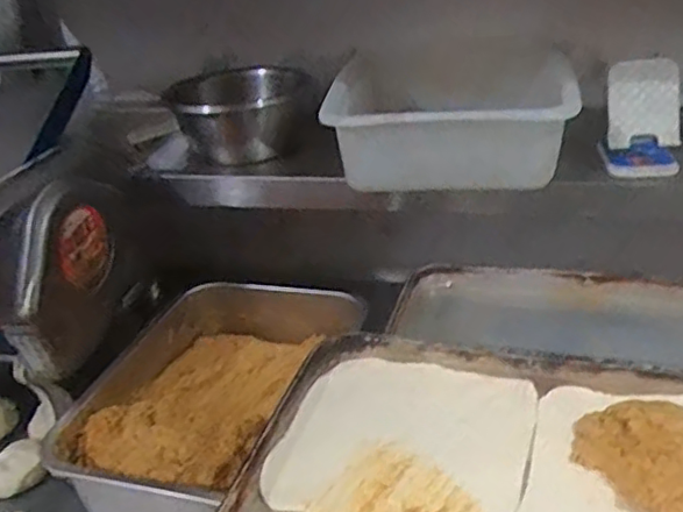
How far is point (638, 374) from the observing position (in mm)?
572

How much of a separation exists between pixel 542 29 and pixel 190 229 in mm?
628

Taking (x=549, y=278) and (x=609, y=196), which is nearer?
(x=549, y=278)

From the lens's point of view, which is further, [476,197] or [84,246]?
[476,197]

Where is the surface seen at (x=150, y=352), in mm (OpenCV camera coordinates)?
(-235, 118, 845)

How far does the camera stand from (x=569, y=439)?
0.532m

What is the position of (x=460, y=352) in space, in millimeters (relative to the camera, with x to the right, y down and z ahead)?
(107, 86, 617)

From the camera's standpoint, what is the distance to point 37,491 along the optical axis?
806 mm

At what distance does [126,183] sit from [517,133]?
503mm

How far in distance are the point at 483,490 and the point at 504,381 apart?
12.4cm

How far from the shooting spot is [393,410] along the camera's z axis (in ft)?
1.907

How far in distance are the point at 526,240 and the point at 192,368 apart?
518 millimetres

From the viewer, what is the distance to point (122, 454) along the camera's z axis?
67.4 cm

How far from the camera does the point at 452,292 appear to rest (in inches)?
31.48

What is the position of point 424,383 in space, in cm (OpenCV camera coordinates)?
(7.3, 11.3, 61.0)

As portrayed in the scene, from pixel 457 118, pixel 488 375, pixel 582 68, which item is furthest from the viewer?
pixel 582 68

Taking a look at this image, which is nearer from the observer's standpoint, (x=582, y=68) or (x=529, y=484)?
(x=529, y=484)

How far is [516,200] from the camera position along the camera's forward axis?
0.979 metres

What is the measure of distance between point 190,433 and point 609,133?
1.828ft

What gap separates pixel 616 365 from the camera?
578 millimetres

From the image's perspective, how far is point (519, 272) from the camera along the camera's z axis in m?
0.782

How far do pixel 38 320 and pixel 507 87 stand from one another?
0.724 metres

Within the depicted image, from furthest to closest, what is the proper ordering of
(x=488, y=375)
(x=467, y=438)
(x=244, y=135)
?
(x=244, y=135) > (x=488, y=375) > (x=467, y=438)
